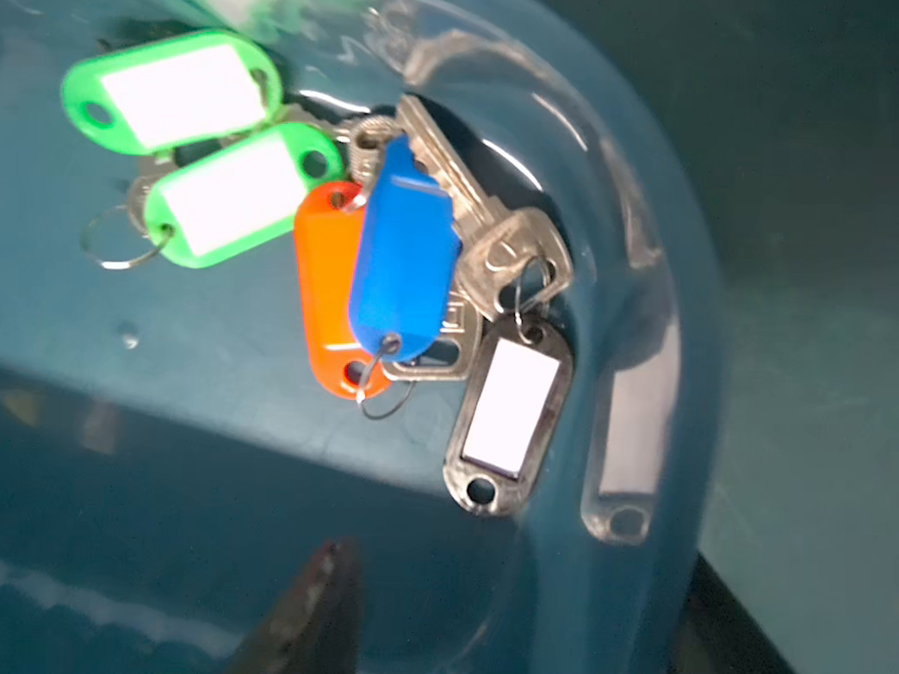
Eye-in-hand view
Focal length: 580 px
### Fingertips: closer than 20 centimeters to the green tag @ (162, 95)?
Yes.

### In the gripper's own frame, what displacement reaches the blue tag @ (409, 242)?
2.2 centimeters left / 3.5 centimeters up / 5.4 centimeters forward.

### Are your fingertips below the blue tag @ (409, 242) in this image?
Yes.

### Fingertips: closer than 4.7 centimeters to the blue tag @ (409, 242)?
No.

